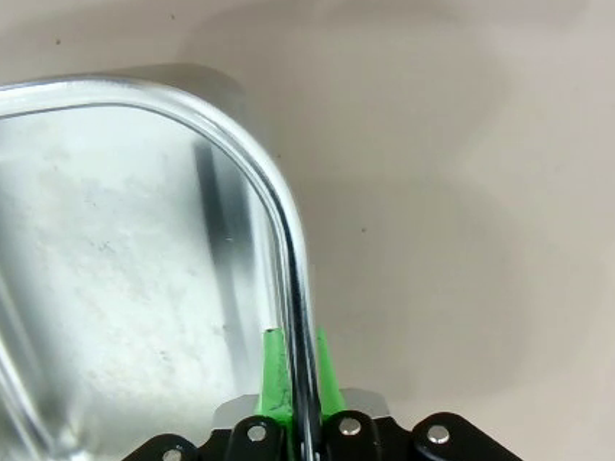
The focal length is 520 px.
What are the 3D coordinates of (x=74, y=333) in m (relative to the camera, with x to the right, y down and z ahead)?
(-0.108, 0.047, 0.223)

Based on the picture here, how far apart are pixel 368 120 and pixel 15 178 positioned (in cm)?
14.1

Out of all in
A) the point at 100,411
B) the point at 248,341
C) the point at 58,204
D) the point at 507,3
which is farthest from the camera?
the point at 100,411

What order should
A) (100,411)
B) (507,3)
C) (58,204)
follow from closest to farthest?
(507,3)
(58,204)
(100,411)

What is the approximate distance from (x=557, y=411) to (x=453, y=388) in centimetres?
7.0

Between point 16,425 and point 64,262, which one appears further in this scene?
point 16,425

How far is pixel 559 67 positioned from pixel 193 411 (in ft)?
0.740

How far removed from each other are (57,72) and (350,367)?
179mm

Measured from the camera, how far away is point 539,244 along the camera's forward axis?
211mm

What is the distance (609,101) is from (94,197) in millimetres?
208

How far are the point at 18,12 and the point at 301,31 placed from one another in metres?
0.109

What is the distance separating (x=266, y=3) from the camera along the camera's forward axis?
0.557 ft

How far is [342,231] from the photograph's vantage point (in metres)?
0.208

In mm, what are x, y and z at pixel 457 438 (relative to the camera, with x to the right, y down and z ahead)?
(30, 42, 97)

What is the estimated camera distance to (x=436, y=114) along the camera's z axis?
187 millimetres

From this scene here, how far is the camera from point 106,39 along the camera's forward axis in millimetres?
174

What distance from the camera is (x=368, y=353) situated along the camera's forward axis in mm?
234

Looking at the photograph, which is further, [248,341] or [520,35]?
[248,341]

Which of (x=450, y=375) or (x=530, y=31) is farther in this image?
(x=450, y=375)

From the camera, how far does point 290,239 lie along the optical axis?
10.9 centimetres

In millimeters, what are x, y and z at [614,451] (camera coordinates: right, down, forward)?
(197, 140, 275)

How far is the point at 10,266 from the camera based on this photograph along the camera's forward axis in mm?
207

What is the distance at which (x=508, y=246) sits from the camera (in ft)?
0.691
